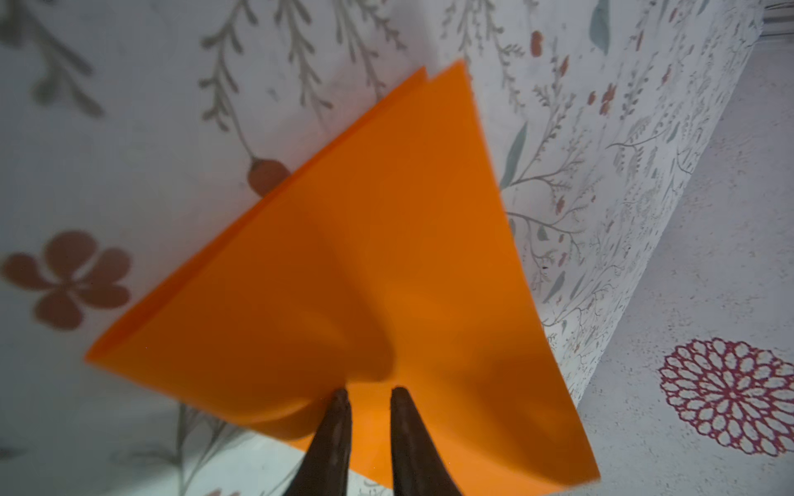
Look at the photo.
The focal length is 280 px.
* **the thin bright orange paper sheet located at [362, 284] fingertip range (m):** 0.042
